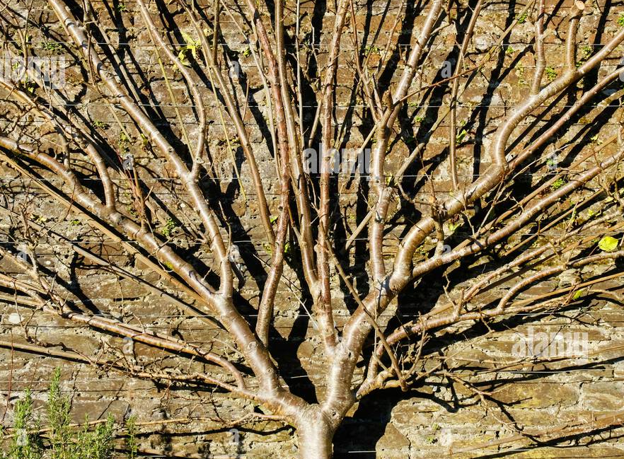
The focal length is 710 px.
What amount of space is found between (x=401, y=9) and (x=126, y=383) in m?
2.41

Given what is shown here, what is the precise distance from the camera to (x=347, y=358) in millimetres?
3482

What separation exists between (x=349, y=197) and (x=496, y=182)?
29.9 inches

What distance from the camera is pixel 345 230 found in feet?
12.2

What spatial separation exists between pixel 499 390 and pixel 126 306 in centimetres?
195

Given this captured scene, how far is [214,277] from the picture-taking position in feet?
12.3

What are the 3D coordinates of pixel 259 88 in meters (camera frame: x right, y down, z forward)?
(-0.28, -0.76, 3.80)

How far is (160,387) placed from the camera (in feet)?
11.9

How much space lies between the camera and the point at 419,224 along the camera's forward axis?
3515 mm

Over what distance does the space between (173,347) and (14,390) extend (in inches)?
32.3

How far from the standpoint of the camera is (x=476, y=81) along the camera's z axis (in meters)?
3.76

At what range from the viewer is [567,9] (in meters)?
3.75

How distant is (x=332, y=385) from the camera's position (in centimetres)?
347

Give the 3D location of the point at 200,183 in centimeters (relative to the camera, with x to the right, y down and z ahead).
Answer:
(-58, -24, 374)

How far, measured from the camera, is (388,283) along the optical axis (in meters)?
3.52

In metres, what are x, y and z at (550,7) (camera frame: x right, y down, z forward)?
(1.30, -1.21, 3.75)

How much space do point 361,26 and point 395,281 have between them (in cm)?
140

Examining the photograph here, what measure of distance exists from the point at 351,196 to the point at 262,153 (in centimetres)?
53
